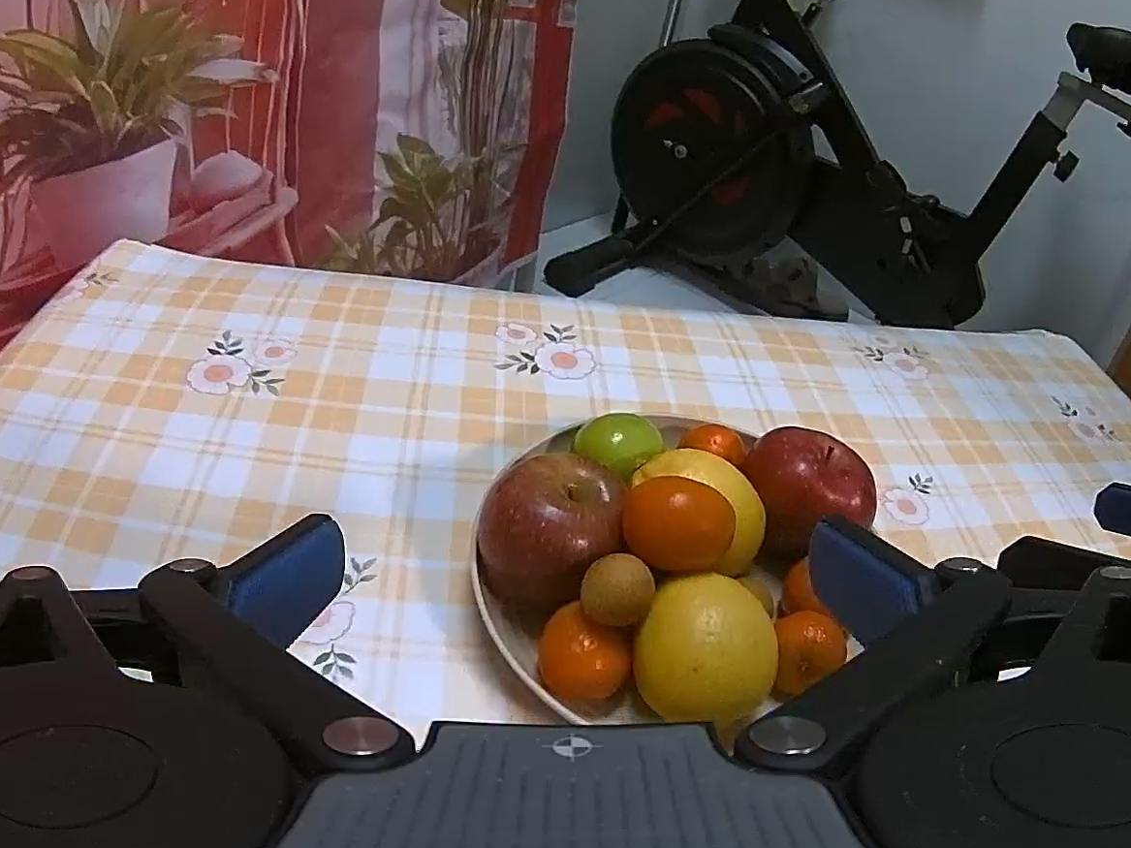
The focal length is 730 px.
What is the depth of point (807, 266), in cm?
150.1
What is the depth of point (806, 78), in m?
1.21
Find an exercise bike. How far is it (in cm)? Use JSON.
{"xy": [783, 161], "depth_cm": 129.7}
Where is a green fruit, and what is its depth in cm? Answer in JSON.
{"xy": [618, 442], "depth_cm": 32.7}
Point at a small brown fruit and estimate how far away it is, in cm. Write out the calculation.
Pixel: (618, 589)
Edges: (603, 626), (633, 555)
Span in pixels = √((633 - 603)² + (626 - 555)²) = 77 px
True span ≈ 2.8 cm
Depth = focal length × true span / span in pixels = 730 × 2.8 / 77 = 26.5 cm
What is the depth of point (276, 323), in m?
0.44
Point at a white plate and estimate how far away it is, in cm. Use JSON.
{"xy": [523, 663], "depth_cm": 26.2}
